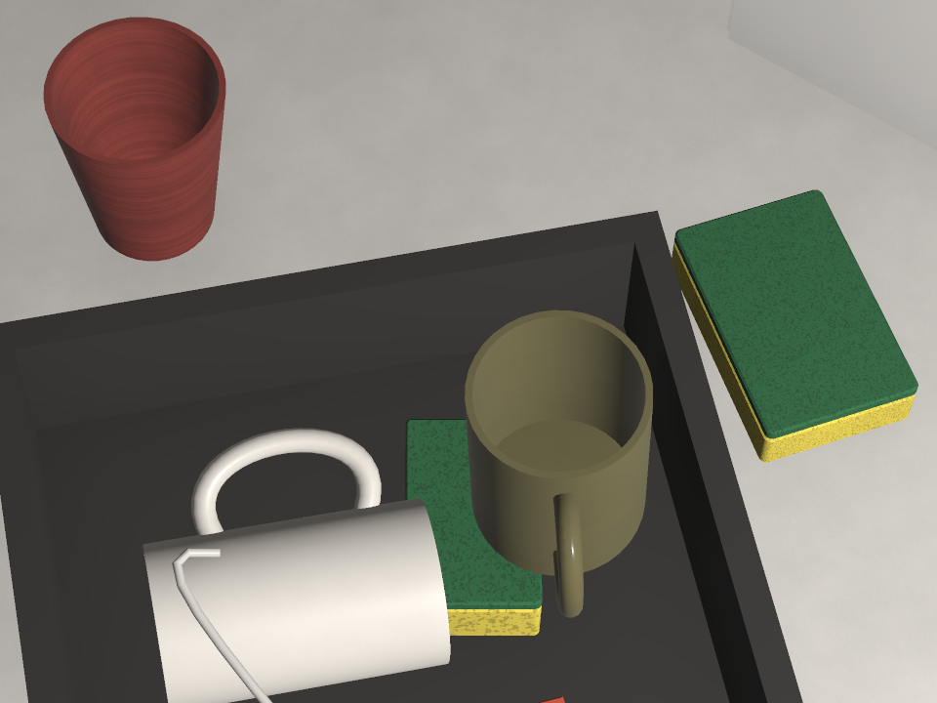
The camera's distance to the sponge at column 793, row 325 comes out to 1163 mm.
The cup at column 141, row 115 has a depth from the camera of 1206 mm.
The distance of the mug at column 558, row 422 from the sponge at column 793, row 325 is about 124 mm.
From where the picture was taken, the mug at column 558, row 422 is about 1119 mm away.
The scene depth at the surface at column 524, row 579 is 1089 mm.
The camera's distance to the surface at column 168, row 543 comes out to 1031 mm.
